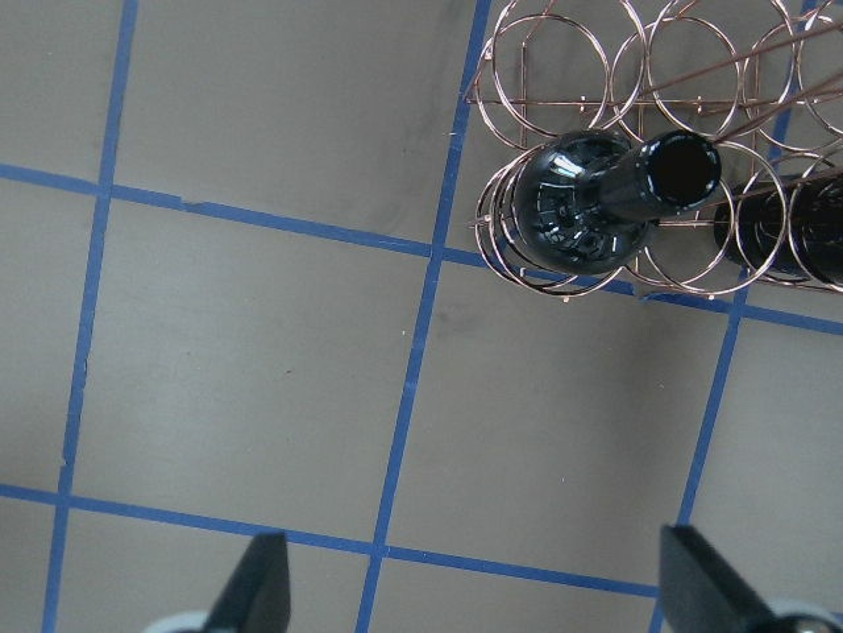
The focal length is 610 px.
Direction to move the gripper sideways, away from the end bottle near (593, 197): left.
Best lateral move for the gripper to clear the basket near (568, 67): left.
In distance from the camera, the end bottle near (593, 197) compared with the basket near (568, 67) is closer.
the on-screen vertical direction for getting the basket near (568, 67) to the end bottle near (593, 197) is down
